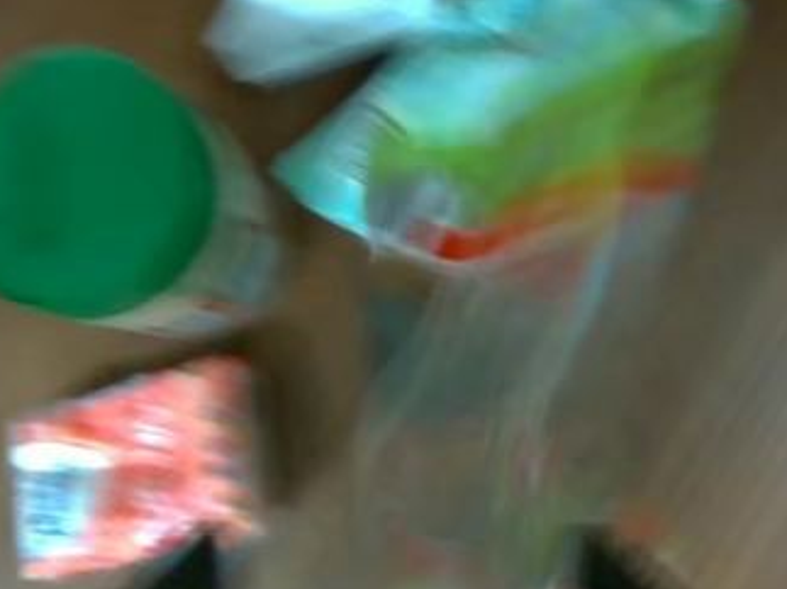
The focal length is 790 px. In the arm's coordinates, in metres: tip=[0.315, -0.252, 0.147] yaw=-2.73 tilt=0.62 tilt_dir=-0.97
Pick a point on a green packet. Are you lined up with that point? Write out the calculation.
Green packet: pixel (534, 115)
Where the gripper would land if lowered straight down: (467, 469)
Error right in the picture: about 0.023 m
Error up in the picture: about 0.108 m
Picture right, in the arm's axes = (cos(yaw), sin(yaw)) = (cos(-2.73), sin(-2.73)) = (-0.916, -0.400)
Picture up, in the arm's axes = (-sin(yaw), cos(yaw)) = (0.400, -0.916)
Move = error right * picture right + error up * picture up = 0.023 * (-0.916, -0.400) + 0.108 * (0.400, -0.916) = (0.022, -0.108) m
Target = tip + move = (0.315, -0.252) + (0.022, -0.108) = (0.337, -0.360) m
Length of the move = sqrt(0.022^2 + (-0.108)^2) = 0.110 m
Lined up (within 0.02 m)? 0.110 >= 0.02, so no
